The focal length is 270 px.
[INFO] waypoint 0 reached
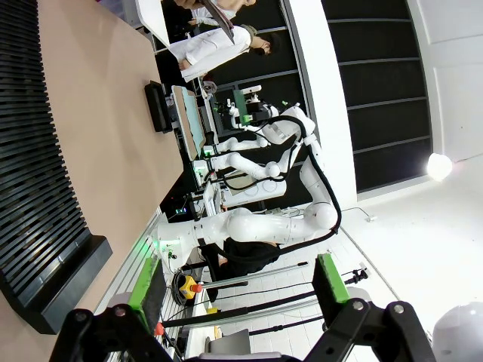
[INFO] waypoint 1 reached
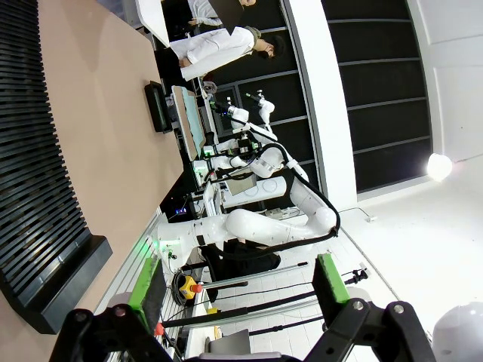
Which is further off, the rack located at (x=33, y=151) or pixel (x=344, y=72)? pixel (x=344, y=72)
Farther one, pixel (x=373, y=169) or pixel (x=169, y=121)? pixel (x=373, y=169)
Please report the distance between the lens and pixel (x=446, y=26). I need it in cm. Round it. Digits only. 345
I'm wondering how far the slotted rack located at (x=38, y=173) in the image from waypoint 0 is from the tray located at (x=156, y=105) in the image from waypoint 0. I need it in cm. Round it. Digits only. 64
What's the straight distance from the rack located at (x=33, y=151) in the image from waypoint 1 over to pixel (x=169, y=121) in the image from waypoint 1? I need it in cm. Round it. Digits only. 76
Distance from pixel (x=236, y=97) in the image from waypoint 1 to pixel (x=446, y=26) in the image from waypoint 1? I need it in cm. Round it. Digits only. 443
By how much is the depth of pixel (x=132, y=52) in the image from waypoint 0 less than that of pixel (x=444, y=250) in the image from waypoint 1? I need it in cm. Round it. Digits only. 246
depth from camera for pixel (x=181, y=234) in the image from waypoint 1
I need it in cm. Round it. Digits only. 104
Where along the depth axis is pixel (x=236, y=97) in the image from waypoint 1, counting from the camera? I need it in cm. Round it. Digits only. 484
